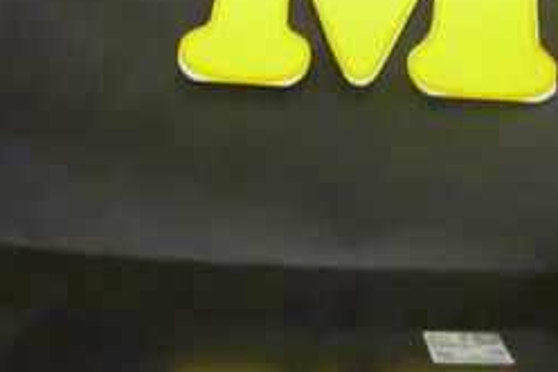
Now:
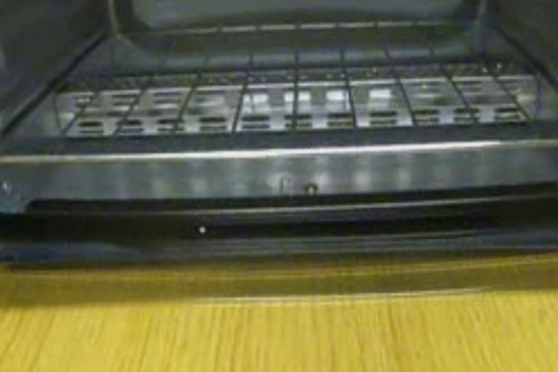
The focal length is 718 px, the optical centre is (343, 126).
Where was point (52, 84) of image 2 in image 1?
out of view
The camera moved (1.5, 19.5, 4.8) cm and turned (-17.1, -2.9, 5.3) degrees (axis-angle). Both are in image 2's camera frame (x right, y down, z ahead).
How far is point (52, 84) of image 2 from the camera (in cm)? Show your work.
In image 1: out of view, so can't triangulate
Depth by eye ≈ 31.3 cm
